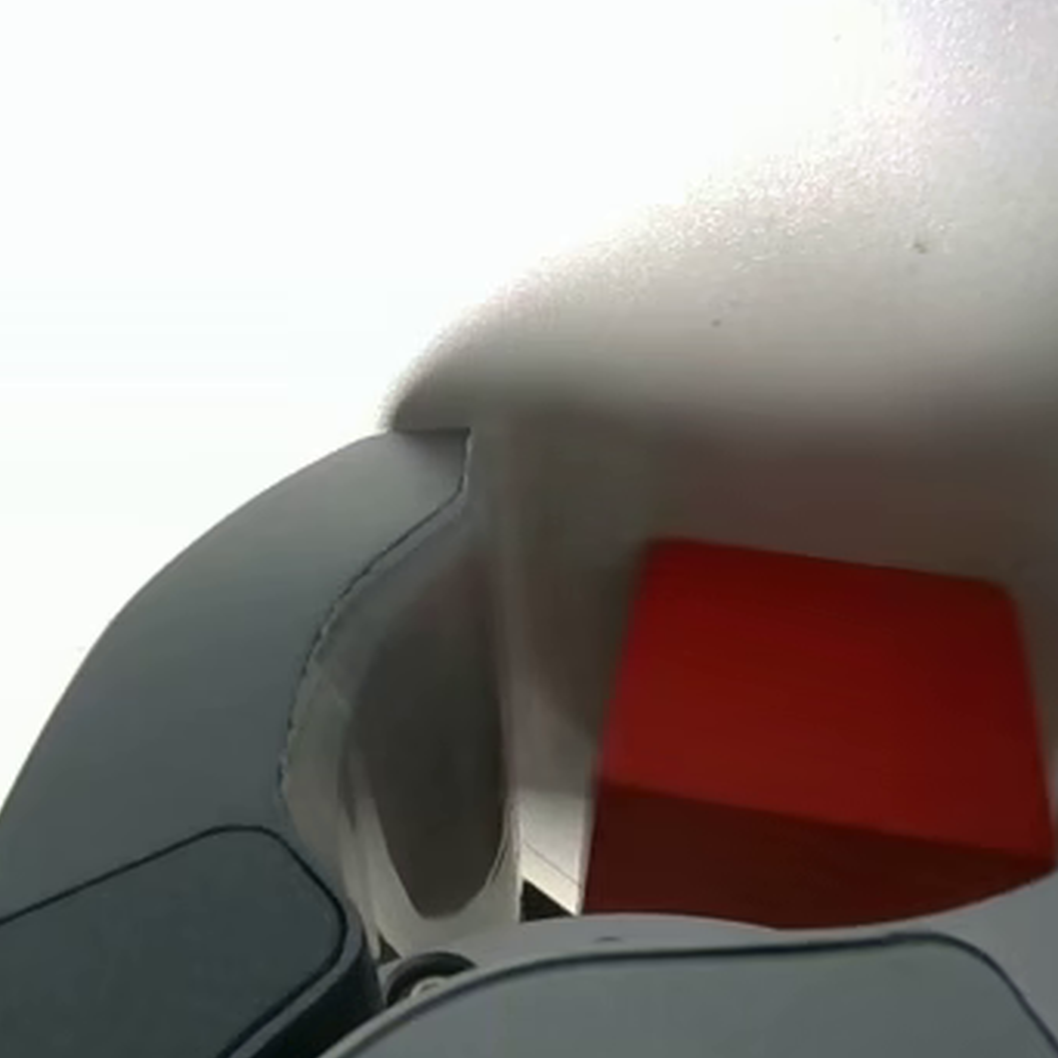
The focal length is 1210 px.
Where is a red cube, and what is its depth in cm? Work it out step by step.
Position in the image: (818, 737)
Edges: (607, 724), (1039, 759)
Size in pixels = sqrt((1039 - 607)**2 + (759 - 724)**2) = 433 px
True size ~ 3.9 cm
Depth = focal length * true size / size in pixels = 1210 * 3.9 / 433 = 10.9 cm
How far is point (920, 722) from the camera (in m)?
0.11
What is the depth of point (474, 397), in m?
0.13
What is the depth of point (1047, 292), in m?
0.11
